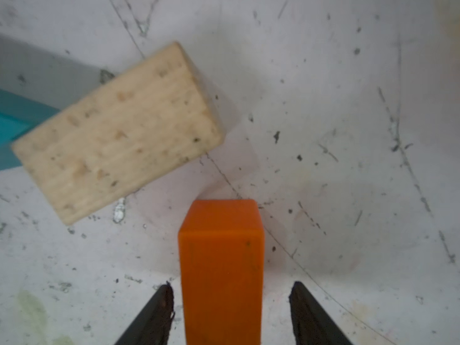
[INFO] nearest fingertip candidate the wood brick near <117, 133> vs the orange brick near <221, 268>: the orange brick
